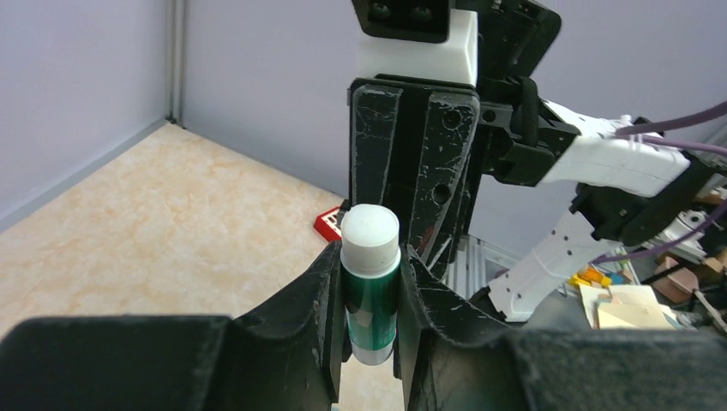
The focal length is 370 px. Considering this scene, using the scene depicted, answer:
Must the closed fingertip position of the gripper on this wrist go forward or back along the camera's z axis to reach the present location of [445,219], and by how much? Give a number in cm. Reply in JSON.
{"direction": "forward", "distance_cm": 3.7}

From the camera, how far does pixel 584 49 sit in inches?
24.87

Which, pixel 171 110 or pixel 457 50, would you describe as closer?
pixel 457 50

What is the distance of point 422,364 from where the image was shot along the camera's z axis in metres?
0.073

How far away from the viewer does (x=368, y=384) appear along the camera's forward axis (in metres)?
0.573

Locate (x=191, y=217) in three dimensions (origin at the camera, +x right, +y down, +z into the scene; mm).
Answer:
(-327, 21, 678)

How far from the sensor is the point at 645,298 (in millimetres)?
893

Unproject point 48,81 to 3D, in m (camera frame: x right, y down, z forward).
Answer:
(-0.478, -0.184, 0.545)

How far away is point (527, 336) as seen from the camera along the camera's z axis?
0.110 ft

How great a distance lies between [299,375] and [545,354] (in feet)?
0.142

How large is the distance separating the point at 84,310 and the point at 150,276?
9.2cm

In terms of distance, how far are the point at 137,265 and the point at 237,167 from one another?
30.5 centimetres

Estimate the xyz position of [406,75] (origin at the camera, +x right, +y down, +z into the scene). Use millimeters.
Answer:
(18, -61, 175)

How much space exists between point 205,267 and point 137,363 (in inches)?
25.29

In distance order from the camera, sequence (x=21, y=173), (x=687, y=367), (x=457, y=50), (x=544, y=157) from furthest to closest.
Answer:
(x=21, y=173), (x=544, y=157), (x=457, y=50), (x=687, y=367)

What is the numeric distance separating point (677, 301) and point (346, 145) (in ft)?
8.380

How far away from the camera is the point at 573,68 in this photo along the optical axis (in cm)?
65.2

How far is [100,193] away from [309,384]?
738 mm

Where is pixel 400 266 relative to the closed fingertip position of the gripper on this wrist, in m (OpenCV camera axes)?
(0.010, 0.001, -0.028)

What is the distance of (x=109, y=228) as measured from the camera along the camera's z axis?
1.976 feet

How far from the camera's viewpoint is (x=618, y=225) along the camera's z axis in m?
0.437

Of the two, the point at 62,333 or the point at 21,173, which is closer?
the point at 62,333

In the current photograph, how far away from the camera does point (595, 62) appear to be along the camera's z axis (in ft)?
2.098

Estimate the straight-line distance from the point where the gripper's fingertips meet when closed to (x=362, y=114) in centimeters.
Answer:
6.4

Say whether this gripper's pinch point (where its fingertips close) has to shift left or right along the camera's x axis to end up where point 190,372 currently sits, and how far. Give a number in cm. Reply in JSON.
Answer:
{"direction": "left", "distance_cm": 1.6}

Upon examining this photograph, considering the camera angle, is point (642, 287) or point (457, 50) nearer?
point (457, 50)

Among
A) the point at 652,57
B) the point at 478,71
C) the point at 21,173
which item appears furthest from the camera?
the point at 652,57
